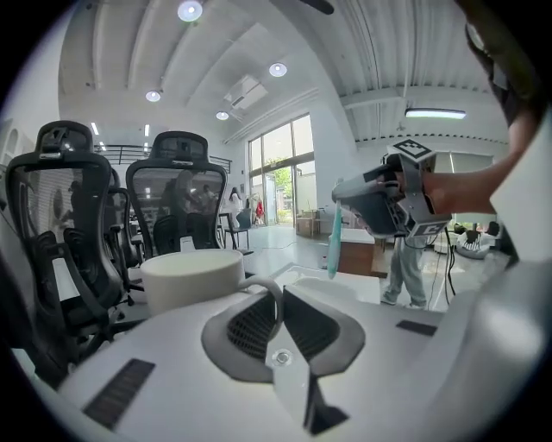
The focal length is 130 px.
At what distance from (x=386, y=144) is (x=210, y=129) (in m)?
7.216

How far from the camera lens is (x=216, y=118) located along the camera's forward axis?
5.123 metres

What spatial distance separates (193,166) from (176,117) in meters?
6.583

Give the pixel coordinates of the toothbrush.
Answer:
(335,243)

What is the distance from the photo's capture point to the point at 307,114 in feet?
13.771

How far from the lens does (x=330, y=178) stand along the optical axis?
11.954 ft

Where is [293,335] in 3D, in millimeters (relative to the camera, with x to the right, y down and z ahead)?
(13, 90, 85)

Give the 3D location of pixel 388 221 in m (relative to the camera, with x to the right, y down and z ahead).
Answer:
(0.188, -0.003, 0.181)

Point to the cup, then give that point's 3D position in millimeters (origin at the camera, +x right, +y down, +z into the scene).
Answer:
(191, 275), at (-62, 38, 81)

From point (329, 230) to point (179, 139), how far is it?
12.526 feet

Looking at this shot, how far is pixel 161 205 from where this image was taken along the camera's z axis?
1.643 ft

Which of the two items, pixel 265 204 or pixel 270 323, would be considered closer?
pixel 270 323

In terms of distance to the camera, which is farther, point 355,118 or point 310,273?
point 355,118

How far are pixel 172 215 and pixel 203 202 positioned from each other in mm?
170

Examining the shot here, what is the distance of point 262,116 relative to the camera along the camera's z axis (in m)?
4.646

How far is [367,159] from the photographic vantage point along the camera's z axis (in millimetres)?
2976

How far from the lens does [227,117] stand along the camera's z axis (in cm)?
473.2

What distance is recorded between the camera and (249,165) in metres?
6.281

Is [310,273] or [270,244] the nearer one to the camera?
[310,273]
